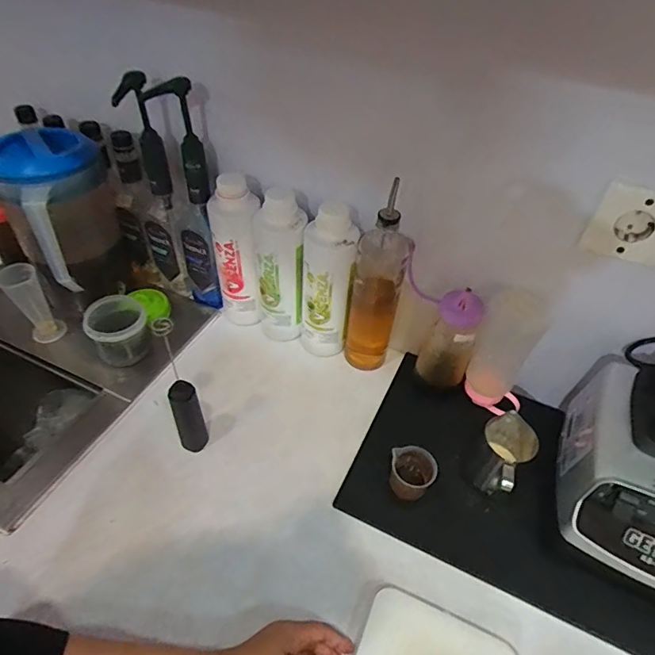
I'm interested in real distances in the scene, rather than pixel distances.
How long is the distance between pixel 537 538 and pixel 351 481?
0.245 metres

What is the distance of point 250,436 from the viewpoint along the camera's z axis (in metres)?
0.671

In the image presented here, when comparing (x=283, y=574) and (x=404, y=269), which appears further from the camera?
(x=404, y=269)

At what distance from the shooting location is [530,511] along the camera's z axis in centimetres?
61.0

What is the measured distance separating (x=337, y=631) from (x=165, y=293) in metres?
0.615

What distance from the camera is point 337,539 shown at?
1.883 feet

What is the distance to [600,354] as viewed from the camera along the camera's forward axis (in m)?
0.641

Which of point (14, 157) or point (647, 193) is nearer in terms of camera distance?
point (647, 193)

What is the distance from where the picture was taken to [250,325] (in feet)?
2.695

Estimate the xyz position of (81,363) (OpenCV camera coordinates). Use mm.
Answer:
(-422, 62, 796)

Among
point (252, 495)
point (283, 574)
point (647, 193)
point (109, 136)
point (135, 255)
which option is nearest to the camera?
point (647, 193)

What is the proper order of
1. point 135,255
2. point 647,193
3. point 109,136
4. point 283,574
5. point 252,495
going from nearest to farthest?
point 647,193 → point 283,574 → point 252,495 → point 109,136 → point 135,255

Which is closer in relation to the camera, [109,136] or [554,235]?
[554,235]

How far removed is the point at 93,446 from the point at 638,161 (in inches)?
29.42

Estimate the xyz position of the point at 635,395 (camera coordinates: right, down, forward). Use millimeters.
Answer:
(353, 78, 533)

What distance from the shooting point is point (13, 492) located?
60.6 centimetres

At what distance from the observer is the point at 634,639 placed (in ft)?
1.689

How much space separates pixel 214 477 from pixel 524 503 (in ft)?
1.363

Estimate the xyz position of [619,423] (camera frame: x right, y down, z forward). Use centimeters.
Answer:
(33.0, 10.8, 52.4)

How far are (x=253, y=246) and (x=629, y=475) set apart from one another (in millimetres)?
549

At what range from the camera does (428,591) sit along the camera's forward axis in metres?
0.546

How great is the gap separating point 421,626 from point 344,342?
412 millimetres

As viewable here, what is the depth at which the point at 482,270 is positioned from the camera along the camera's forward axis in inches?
25.34
